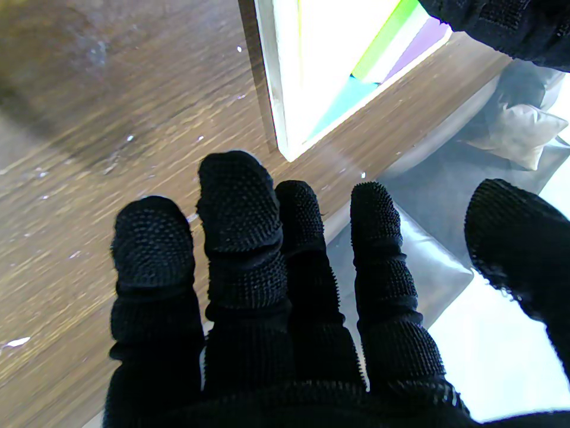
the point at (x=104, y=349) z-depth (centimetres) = 25.1
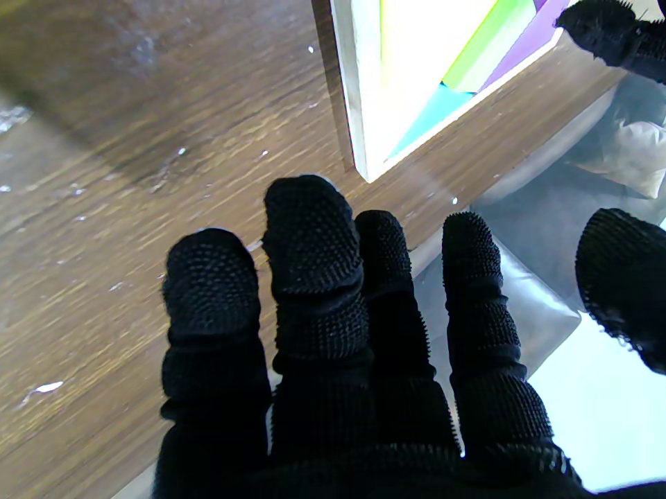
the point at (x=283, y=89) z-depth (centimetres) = 13.2
